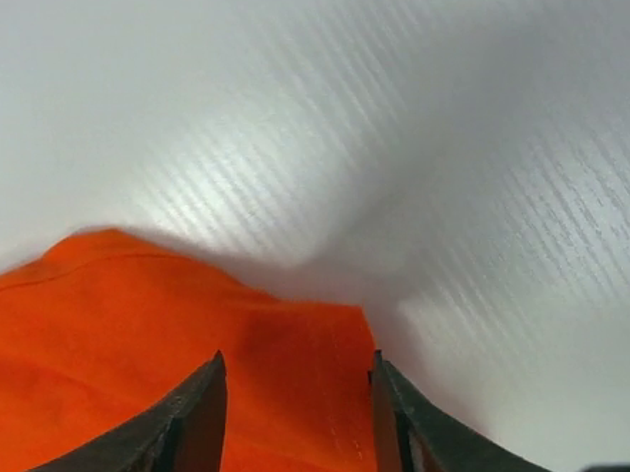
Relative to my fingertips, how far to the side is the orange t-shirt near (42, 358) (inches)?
3.7 inches left
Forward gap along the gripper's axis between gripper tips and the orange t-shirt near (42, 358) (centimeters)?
3.2 centimeters
